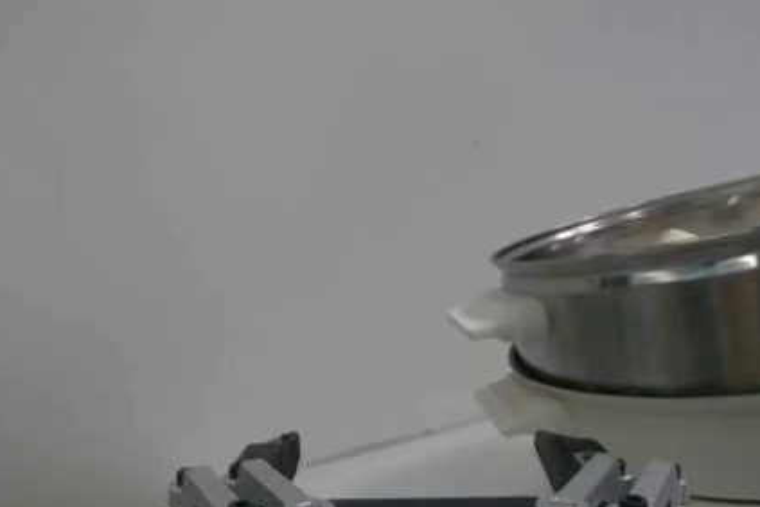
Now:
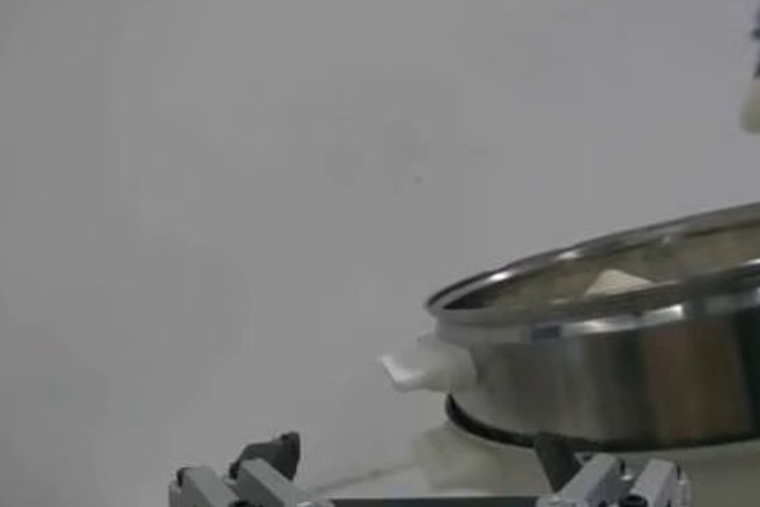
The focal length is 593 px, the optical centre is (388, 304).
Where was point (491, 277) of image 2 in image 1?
[556, 236]
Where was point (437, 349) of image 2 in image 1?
[505, 301]
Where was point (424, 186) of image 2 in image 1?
[482, 148]
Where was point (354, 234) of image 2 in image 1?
[412, 198]
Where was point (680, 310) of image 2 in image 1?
[753, 259]
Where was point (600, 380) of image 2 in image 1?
[671, 328]
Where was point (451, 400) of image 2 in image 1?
[515, 352]
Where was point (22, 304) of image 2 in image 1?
[97, 266]
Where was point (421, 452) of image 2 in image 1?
[487, 402]
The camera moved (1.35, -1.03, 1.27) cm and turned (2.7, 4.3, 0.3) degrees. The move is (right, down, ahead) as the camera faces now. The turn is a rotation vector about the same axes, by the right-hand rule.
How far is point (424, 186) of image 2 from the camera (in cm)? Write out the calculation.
In image 1: (482, 148)
Lens distortion: small
Corrected for the turn = (482, 148) rotated by (-2.7, -4.3, -0.3) degrees = (435, 178)
Disparity in x = 435 - 424 = 11 px
Pixels from centre = 435 - 388 = 47 px
Depth = (focal length * move right - pixels from centre * move ahead) / disparity = (593 * 1.35 - 47 * 1.27) / 11 = (800.55 - 59.69) / 11 = 740.86 / 11 = 67.4 cm
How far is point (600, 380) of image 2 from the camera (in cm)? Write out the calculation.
In image 1: (671, 328)
Lens distortion: small
Corrected for the turn = (671, 328) rotated by (-2.7, -4.3, -0.3) degrees = (619, 354)
Disparity in y = 354 - 380 = -26 px
Pixels from centre = 354 - 304 = 50 px
Depth = (focal length * move down - pixels from centre * move ahead) / disparity = (593 * (-1.03) - 50 * 1.27) / (-26) = (-610.79 - 63.5) / (-26) = -674.29 / (-26) = 25.9 cm
